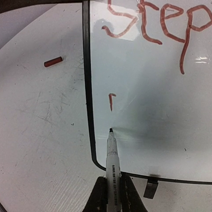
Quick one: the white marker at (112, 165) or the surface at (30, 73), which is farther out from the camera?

surface at (30, 73)

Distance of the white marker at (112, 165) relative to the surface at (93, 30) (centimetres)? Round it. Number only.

10

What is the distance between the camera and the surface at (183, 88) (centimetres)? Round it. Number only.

10

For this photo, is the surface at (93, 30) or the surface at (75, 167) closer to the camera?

surface at (93, 30)

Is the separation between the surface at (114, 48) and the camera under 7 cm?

No.

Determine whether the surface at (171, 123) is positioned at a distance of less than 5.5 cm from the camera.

No.

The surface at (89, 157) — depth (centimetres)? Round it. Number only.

22

